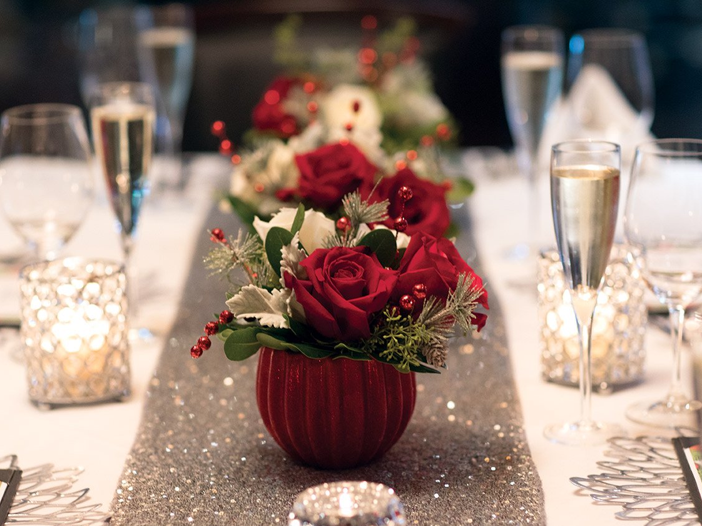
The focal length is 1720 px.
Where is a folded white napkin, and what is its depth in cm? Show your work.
Pixel: (594, 115)
Edge pixels: (550, 115), (646, 120)
Size in pixels = sqrt((646 - 550)^2 + (120 - 115)^2) = 96 px
Real size ≈ 10.9 cm
Distance = focal length * real size / size in pixels = 1720 * 10.9 / 96 = 195.3 cm
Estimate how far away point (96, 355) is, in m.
1.377
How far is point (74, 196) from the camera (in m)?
1.513
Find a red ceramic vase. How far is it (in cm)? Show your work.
Pixel: (332, 407)
Edge pixels: (255, 394), (409, 419)
Size in pixels = sqrt((409 - 255)^2 + (419 - 394)^2) = 156 px
Real size ≈ 11.0 cm
Distance = focal length * real size / size in pixels = 1720 * 11.0 / 156 = 121.3 cm
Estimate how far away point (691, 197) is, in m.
1.236
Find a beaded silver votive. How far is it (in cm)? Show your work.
Pixel: (75, 331)
Edge pixels: (71, 257), (79, 403)
Size in pixels = sqrt((79 - 71)^2 + (403 - 257)^2) = 146 px
Real size ≈ 11.6 cm
Distance = focal length * real size / size in pixels = 1720 * 11.6 / 146 = 136.7 cm
